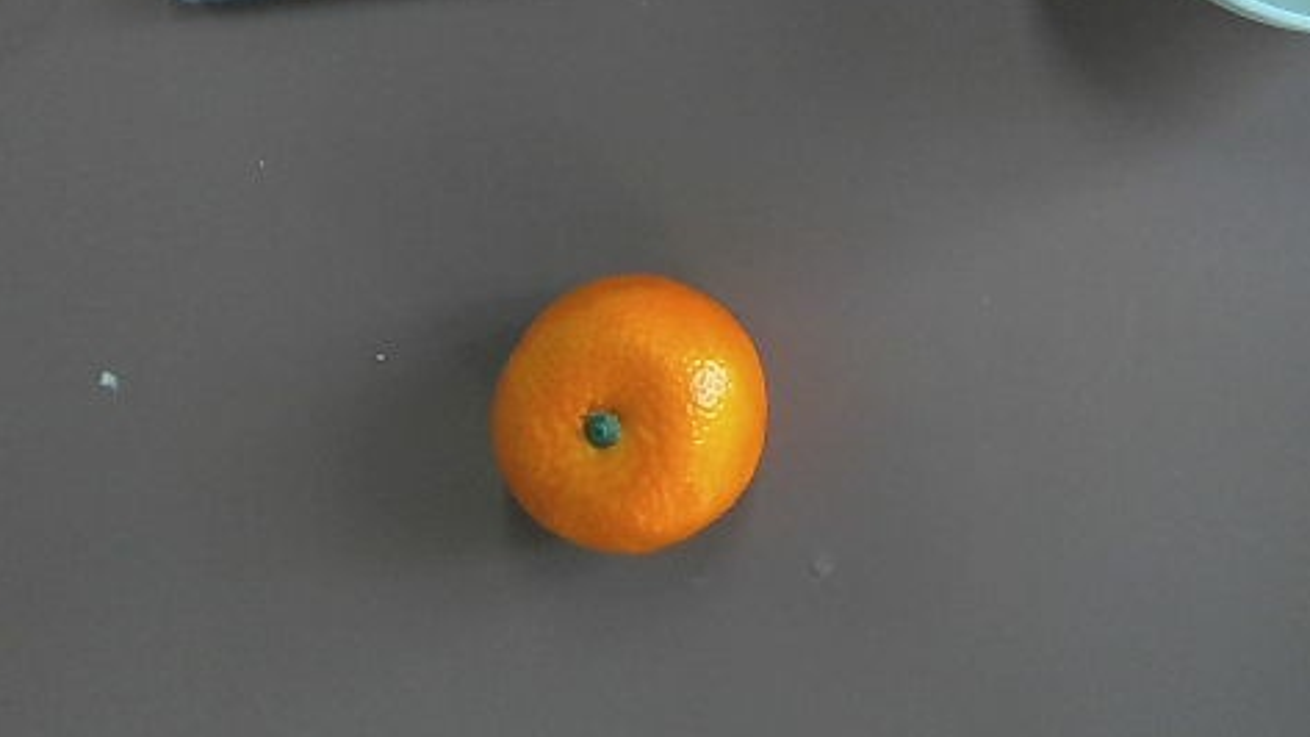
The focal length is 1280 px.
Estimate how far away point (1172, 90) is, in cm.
36.6
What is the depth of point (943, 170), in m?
0.369
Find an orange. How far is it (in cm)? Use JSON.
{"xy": [630, 411], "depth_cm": 31.7}
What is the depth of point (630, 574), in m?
0.368
